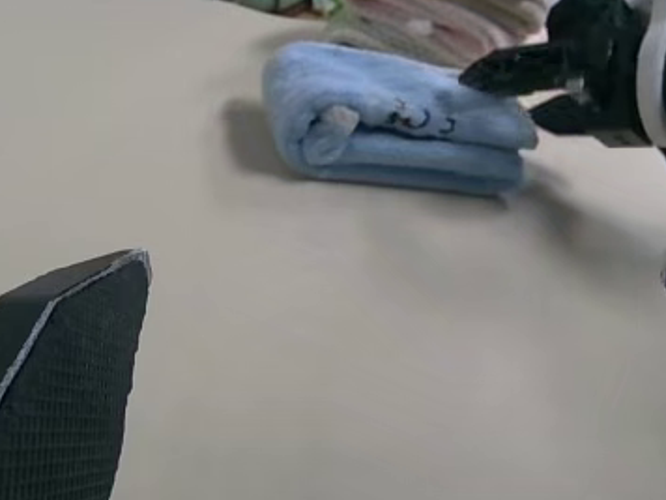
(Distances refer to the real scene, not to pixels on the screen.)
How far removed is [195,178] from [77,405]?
0.999ft

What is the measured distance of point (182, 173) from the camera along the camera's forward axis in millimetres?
378

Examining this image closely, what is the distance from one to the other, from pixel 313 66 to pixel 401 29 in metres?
0.18

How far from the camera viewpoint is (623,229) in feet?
1.35

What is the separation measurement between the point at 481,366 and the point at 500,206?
15.6 centimetres

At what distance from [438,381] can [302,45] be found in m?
0.27

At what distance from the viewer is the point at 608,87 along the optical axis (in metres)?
0.38

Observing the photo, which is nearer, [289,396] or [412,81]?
[289,396]

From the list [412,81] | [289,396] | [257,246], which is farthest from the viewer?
[412,81]

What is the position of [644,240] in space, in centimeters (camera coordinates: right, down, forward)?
(17.1, -0.5, 40.3)

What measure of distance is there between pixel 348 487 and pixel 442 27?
45.0 cm

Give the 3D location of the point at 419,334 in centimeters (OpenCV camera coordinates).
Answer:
(3.3, 3.2, 28.6)

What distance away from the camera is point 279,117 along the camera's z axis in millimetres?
397

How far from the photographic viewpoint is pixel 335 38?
0.60 meters

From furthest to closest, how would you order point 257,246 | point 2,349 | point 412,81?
point 412,81 → point 257,246 → point 2,349

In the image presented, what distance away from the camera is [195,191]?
0.36 metres

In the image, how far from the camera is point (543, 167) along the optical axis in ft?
1.57

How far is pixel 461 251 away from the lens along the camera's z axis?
35.5 centimetres

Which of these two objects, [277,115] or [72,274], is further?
[277,115]

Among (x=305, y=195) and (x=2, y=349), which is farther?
(x=305, y=195)

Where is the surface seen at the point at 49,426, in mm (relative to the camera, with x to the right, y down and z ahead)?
(-28, 17, 72)

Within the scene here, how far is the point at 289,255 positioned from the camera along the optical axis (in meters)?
0.32

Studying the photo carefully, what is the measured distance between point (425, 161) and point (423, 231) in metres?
0.05
